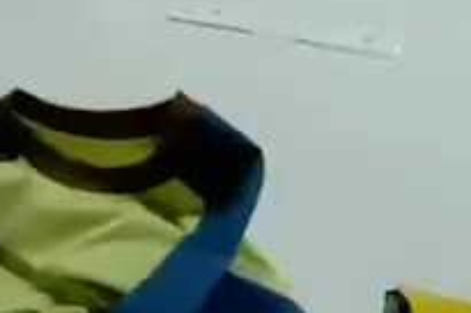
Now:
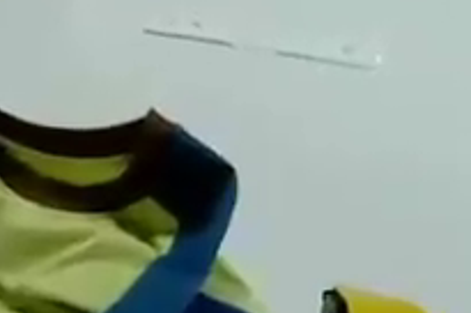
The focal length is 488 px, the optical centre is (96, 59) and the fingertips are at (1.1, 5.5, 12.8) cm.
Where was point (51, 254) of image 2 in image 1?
[78, 234]
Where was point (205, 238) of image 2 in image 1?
[232, 217]
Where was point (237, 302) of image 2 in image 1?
[263, 281]
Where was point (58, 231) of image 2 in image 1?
[84, 211]
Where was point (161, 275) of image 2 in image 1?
[189, 254]
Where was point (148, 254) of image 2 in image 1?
[174, 234]
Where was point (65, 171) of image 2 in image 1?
[91, 152]
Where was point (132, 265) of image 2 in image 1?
[159, 245]
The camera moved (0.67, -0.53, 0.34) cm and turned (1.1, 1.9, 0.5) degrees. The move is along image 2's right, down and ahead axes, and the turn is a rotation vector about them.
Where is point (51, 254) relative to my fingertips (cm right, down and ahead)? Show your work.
Match in image 1: (78, 234)
Lens distortion: too large to triangulate
Depth by eye: about 27.0 cm
Right of the camera: about -2.6 cm
Down from the camera: about 11.4 cm
From the fingertips = (right, down, depth) - fingertips = (-2.6, 11.4, 27.0) - (1.1, 5.5, 12.8) = (-3.7, 5.9, 14.2) cm
Would closing now pinch that exact spot? no
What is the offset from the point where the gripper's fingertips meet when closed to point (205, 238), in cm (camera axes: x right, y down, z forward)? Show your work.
Match in image 1: (232, 217)
Lens distortion: too large to triangulate
Depth by eye: about 19.5 cm
Right of the camera: about 4.7 cm
Down from the camera: about 7.6 cm
From the fingertips = (right, down, depth) - fingertips = (4.7, 7.6, 19.5) - (1.1, 5.5, 12.8) = (3.6, 2.1, 6.7) cm
Would closing now pinch that exact spot? no
